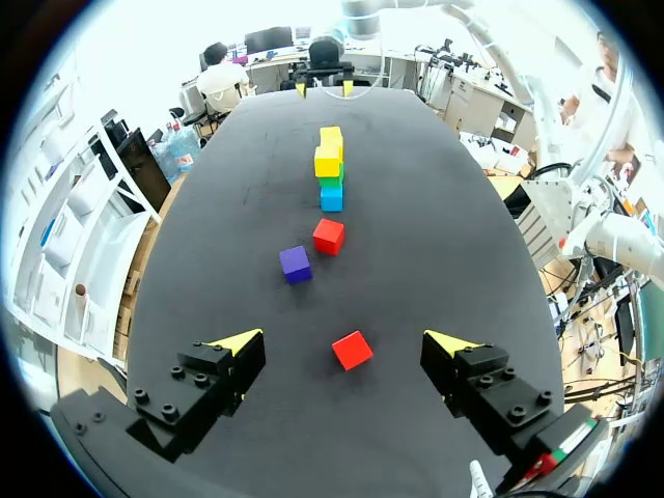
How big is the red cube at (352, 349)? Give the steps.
Real size ≈ 3.2 cm
Edges: (337, 358), (367, 342)
Apparent size = √((367 - 337)² + (358 - 342)²) = 34 px
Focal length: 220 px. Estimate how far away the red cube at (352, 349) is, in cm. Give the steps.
Depth = focal length · real size / apparent size = 220 · 3.2 / 34 = 20.7 cm
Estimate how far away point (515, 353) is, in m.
0.204
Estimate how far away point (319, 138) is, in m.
0.440
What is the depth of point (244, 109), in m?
0.579
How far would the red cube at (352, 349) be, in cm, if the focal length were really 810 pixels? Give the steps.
Depth = focal length · real size / apparent size = 810 · 3.2 / 34 = 76.2 cm
